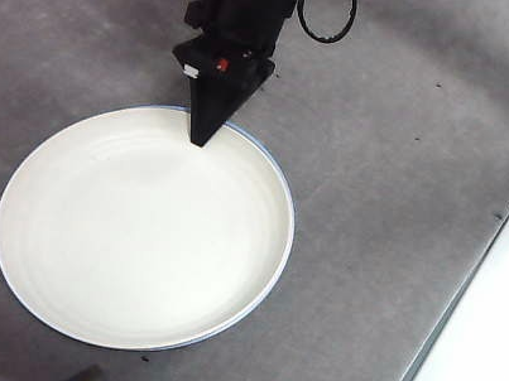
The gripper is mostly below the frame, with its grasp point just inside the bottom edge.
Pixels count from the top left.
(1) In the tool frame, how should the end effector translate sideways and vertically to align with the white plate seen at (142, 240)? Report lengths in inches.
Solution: left by 5.4, down by 3.2
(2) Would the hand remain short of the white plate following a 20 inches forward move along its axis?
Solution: No
